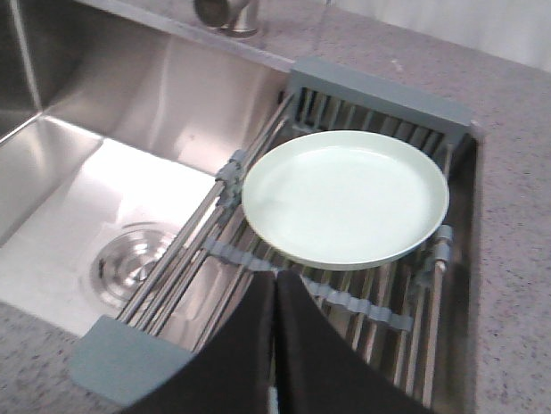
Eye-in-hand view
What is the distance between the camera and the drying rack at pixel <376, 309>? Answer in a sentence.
I'd say 36.3 cm.
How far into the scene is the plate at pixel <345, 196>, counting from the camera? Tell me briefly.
Approximately 40.3 cm.
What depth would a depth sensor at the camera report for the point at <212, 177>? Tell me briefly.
Close to 60.6 cm.
